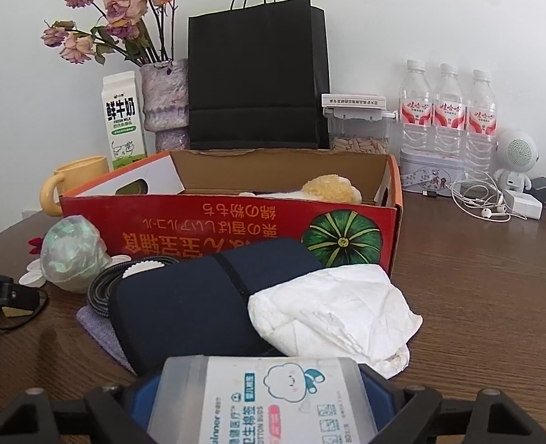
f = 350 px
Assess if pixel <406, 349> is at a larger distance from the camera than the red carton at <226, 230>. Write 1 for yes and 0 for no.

0

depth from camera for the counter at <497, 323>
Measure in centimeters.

Close to 21.4 centimeters.

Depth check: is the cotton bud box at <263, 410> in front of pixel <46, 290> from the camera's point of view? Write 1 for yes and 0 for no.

1

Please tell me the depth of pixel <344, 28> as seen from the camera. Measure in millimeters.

It's roughly 595 millimeters from the lens.

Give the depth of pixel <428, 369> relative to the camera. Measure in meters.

Close to 0.179 meters.

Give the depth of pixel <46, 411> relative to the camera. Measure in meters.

About 0.062 meters from the camera.

